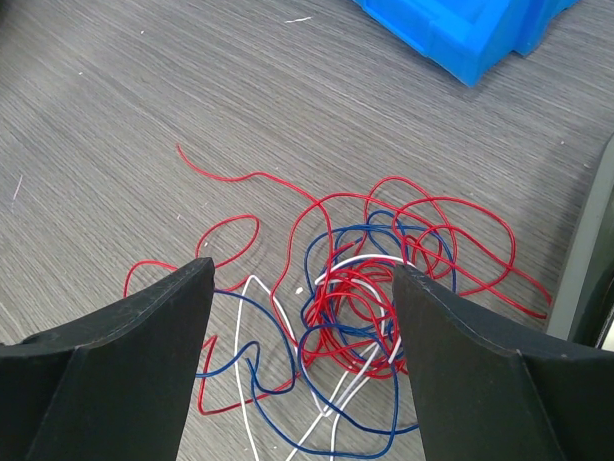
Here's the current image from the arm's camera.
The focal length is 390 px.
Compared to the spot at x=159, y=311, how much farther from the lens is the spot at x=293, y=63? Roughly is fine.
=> ~9 in
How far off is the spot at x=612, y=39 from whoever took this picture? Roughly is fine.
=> ~11 in
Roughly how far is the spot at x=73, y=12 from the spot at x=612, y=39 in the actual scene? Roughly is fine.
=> ~20 in
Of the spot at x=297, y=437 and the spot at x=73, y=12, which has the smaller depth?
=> the spot at x=297, y=437
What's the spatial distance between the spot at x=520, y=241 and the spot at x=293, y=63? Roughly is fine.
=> ~9 in
